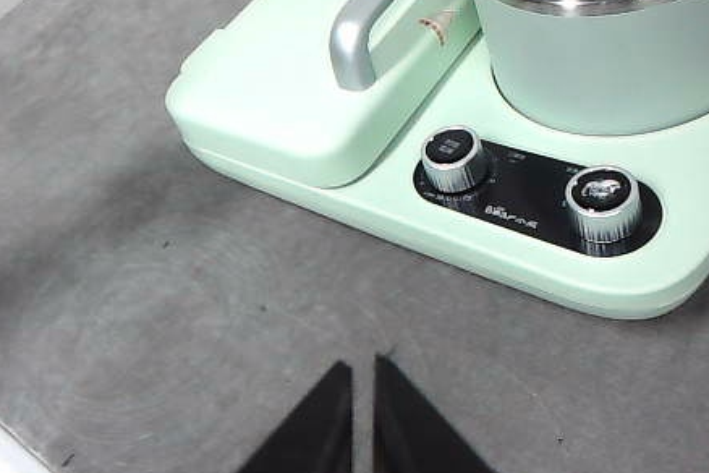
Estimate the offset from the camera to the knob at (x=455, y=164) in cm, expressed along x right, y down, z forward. (5.1, -2.4, 38.4)
